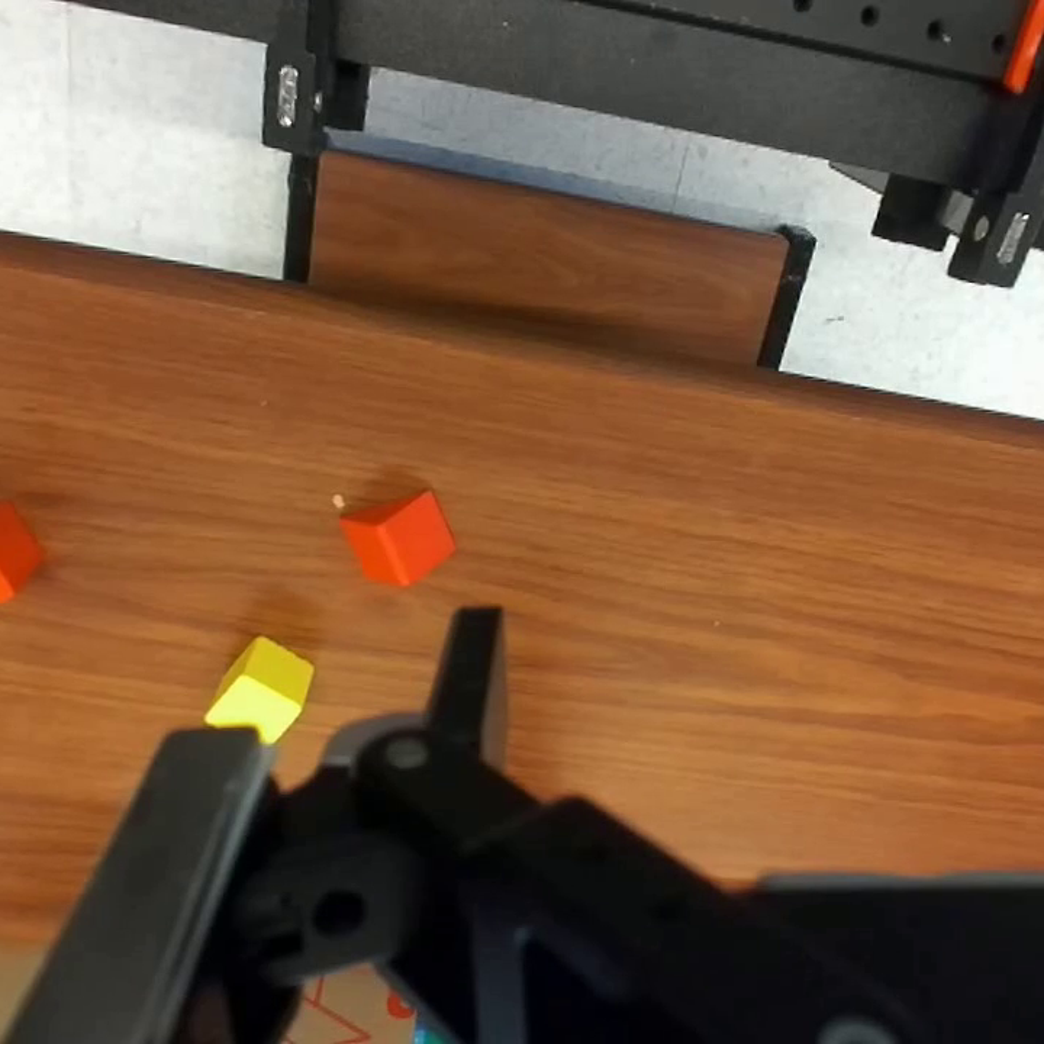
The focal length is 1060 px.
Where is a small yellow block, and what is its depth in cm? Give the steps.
Position in the image: (260, 701)
Edges: (224, 674), (299, 712)
Span in the image = sqrt((299 - 224)^2 + (712 - 674)^2) = 84 px
Actual span ≈ 3.3 cm
Distance from the camera = focal length * actual span / span in the image = 1060 * 3.3 / 84 = 41.6 cm
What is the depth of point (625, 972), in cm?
7.8
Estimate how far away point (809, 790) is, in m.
0.50
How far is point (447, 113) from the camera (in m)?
1.03
